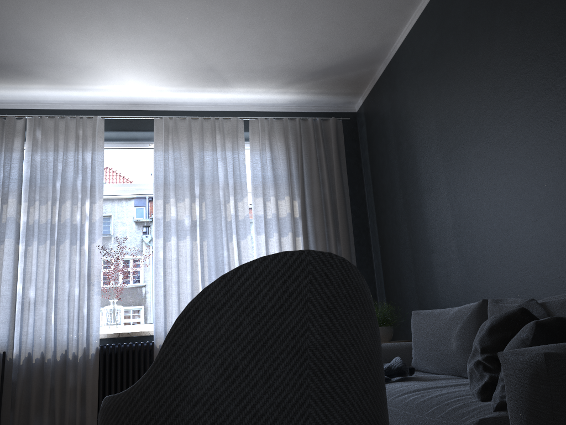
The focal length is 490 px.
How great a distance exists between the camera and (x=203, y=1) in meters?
3.43

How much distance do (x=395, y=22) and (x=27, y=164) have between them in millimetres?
3325

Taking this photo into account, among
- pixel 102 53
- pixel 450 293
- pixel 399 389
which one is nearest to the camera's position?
pixel 399 389

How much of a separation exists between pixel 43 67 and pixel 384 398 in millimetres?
4082

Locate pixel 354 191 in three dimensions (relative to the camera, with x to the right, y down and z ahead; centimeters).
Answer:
(72, -29, 492)

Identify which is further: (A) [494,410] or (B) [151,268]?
(B) [151,268]

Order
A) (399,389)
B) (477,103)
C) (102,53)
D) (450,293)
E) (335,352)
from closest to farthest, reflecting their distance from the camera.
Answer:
(335,352), (399,389), (477,103), (450,293), (102,53)

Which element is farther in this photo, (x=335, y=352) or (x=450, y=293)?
(x=450, y=293)

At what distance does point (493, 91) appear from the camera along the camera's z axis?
279 centimetres

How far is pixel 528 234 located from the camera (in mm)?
2524

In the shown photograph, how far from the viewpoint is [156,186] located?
443 centimetres

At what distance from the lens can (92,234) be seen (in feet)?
13.8

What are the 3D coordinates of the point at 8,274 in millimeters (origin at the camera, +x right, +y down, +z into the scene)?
(-2289, 448, 4079)

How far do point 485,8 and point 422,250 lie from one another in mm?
1708

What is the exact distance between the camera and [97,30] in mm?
3652

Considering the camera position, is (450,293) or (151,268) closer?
(450,293)

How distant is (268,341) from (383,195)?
3.76m

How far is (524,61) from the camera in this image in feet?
8.27

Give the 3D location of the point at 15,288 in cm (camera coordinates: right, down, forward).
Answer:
(-219, 55, 401)

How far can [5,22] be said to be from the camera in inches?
138

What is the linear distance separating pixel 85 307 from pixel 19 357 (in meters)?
0.60

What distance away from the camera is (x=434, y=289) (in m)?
3.55

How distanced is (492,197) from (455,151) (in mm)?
510
